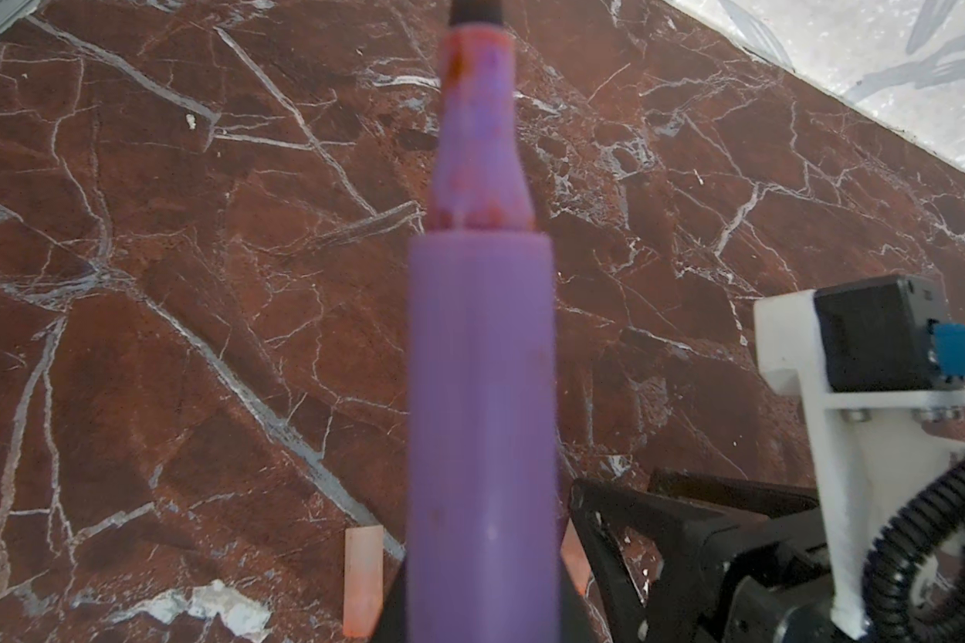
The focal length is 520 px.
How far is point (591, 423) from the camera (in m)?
0.28
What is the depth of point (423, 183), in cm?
30.3
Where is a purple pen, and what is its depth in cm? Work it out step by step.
Position in the image: (481, 446)
Edges: (409, 346), (553, 346)
Size in pixels = 553 - 409 = 144 px
True size ≈ 1.6 cm
Distance = focal length × true size / size in pixels = 520 × 1.6 / 144 = 5.8 cm
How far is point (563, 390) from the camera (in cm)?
27.9
